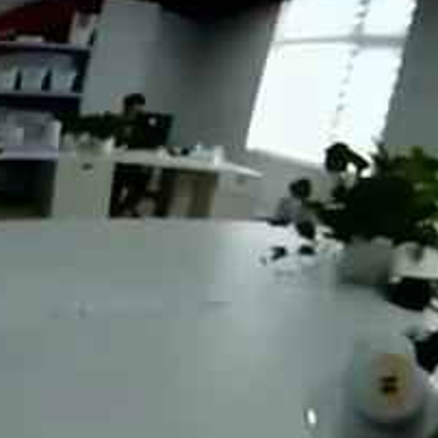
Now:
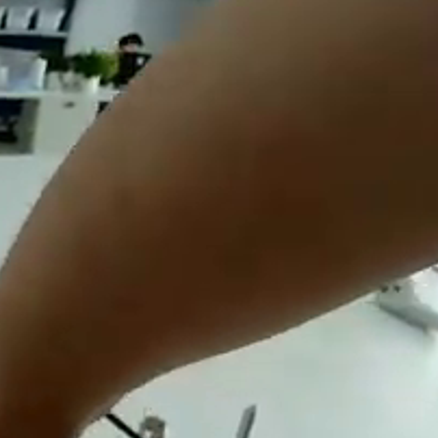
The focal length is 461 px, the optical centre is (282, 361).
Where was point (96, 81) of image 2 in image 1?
[111, 143]
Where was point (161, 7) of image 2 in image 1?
[168, 69]
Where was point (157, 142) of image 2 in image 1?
moved
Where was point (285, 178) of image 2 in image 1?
moved
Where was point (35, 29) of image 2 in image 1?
[49, 90]
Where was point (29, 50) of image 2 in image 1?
[44, 111]
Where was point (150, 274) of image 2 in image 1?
moved
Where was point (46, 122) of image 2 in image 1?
[64, 184]
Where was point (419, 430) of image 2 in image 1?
out of view
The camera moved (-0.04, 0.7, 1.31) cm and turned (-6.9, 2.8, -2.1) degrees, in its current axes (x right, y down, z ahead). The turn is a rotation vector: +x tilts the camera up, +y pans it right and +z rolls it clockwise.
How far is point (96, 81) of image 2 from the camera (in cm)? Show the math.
Same point in image 1: (111, 143)
Lens distortion: too large to triangulate
Estimated depth ≈ 281.6 cm
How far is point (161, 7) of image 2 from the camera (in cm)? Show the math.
Same point in image 1: (168, 69)
Lens distortion: too large to triangulate
Estimated depth ≈ 437.8 cm
